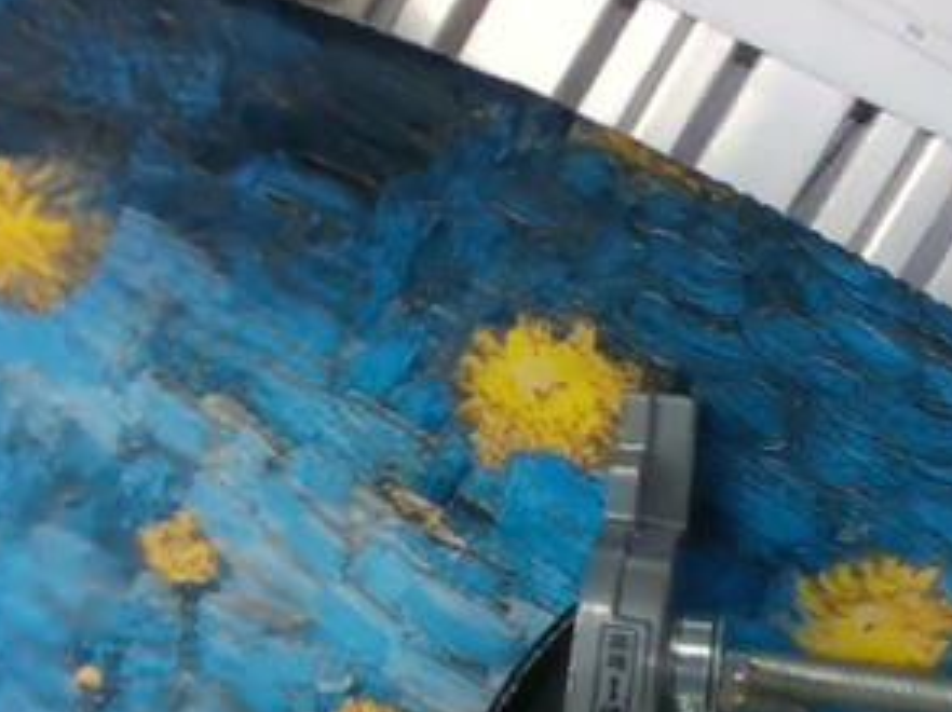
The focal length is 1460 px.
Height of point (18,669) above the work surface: 0.0 cm
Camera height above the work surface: 44.2 cm
